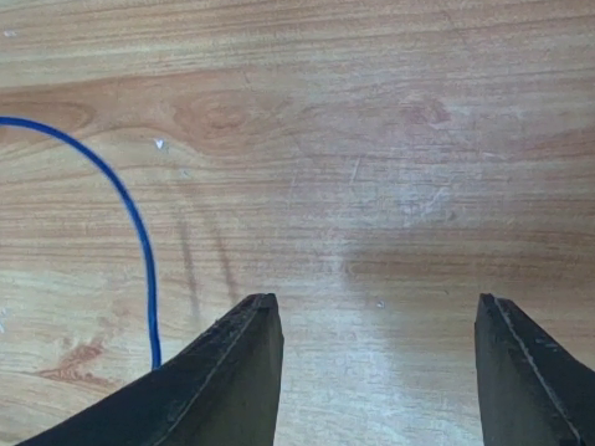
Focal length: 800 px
Prompt: What's the depth to the point at 553,307, in cm? Answer in a sentence.
Response: From the lens, the point at 553,307 is about 15.0 cm away.

Prompt: What's the depth to the point at 487,429, in cm? Answer in a sentence.
Response: From the lens, the point at 487,429 is about 12.4 cm away.

Prompt: What's the depth to the point at 96,169, in cm? Answer in a sentence.
Response: From the lens, the point at 96,169 is about 19.7 cm away.

Prompt: What's the depth to the point at 139,372, in cm? Answer in a sentence.
Response: From the lens, the point at 139,372 is about 20.0 cm away.

